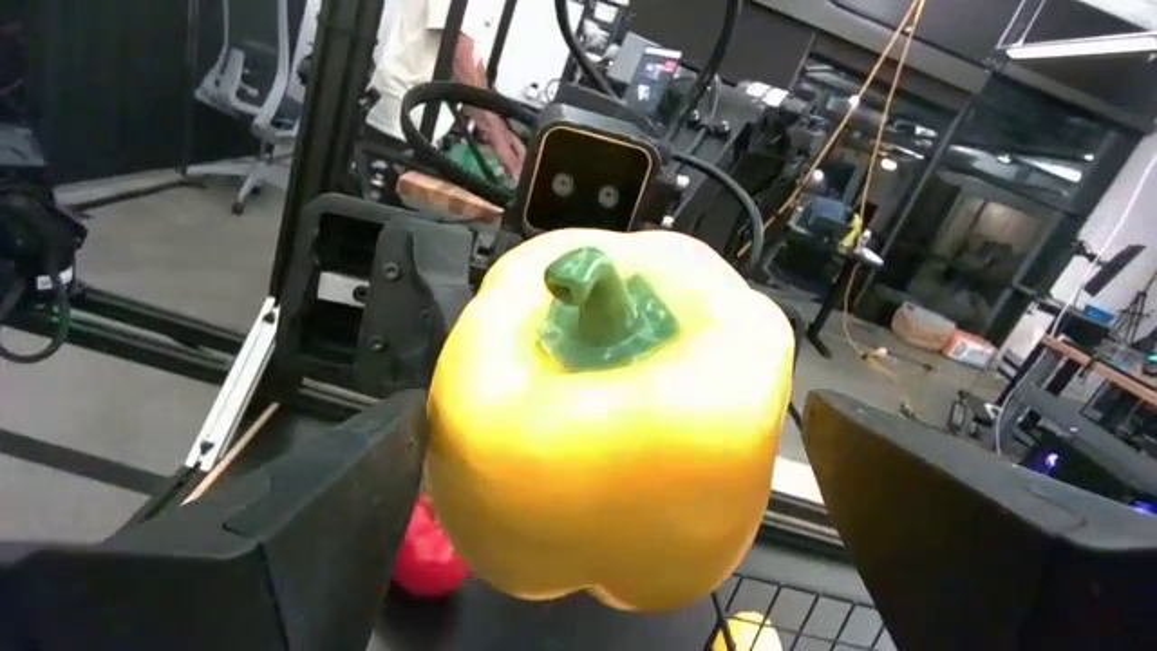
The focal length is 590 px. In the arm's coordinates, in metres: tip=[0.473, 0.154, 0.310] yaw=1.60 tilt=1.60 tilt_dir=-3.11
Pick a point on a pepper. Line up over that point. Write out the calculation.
Pepper: pixel (610, 411)
Where the gripper would land: (632, 420)
Offset right in the picture: about -0.006 m
Offset up in the picture: about -0.010 m
Picture right, in the arm's axes = (cos(yaw), sin(yaw)) = (cos(1.60), sin(1.60)) = (-0.029, 1.000)
Picture up, in the arm's axes = (-sin(yaw), cos(yaw)) = (-1.000, -0.029)
Move = offset right * picture right + offset up * picture up = -0.006 * (-0.029, 1.000) + (-0.010) * (-1.000, -0.029) = (0.010, -0.006) m
Target = tip + move = (0.473, 0.154) + (0.010, -0.006) = (0.483, 0.148) m
Distance to move = sqrt(0.010^2 + (-0.006)^2) = 0.012 m
Lined up before moving (within 0.02 m)? 0.012 < 0.02, so yes
